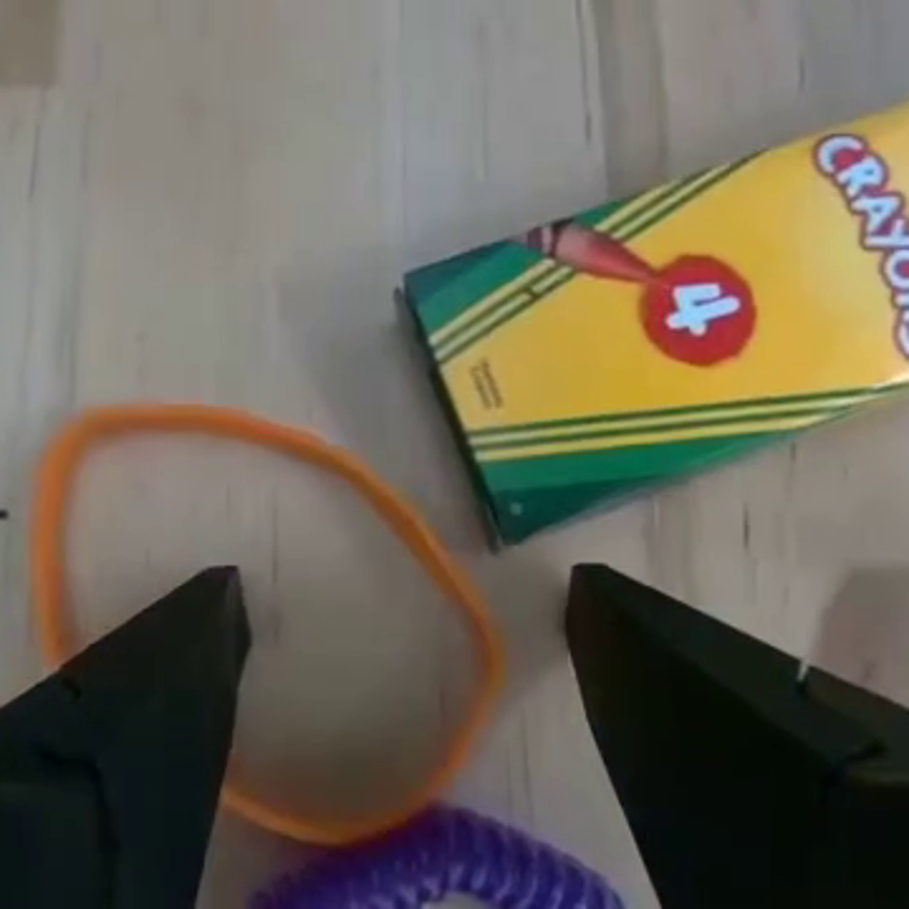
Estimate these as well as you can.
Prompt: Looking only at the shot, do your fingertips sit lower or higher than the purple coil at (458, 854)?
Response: In the shot, the fingertips appear higher than the purple coil at (458, 854).

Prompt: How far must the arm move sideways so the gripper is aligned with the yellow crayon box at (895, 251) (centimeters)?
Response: For the yellow crayon box at (895, 251): 6.2 centimeters to the right.

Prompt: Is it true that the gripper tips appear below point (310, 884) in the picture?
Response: No.

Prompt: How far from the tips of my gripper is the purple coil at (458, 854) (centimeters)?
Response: About 3.2 centimeters straight-line.

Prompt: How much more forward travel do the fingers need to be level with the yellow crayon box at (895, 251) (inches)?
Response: That'd be 0.5 inches.

